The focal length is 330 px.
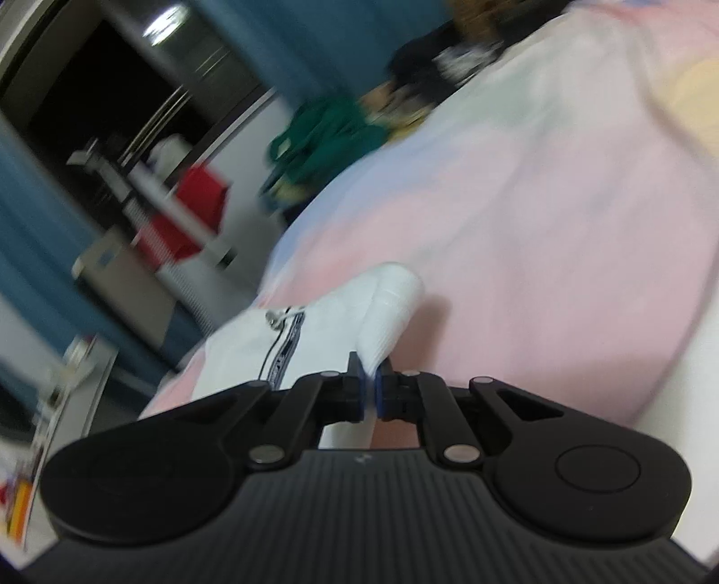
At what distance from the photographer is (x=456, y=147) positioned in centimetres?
33.7

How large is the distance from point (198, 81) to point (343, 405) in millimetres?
1762

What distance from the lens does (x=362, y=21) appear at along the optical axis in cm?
121.2

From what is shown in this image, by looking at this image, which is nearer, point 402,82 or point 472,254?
point 472,254

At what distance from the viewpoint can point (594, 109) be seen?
24.9 cm

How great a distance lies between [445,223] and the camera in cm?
26.9

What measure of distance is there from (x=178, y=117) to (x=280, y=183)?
0.84 m

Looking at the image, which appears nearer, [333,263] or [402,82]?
[333,263]

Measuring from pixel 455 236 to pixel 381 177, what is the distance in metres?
0.14

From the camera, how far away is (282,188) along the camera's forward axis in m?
1.25

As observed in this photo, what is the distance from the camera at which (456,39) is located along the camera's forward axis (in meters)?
1.30

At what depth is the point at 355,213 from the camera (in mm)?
341

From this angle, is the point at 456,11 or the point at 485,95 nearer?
the point at 485,95

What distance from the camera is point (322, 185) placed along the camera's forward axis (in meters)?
1.06

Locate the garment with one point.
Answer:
(386,309)

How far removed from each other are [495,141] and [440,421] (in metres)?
0.32

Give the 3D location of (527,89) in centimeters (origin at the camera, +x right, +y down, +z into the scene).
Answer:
(19.7, -23.5, 32.8)

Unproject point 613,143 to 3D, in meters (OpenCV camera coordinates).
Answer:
(0.215, -0.121, 0.216)
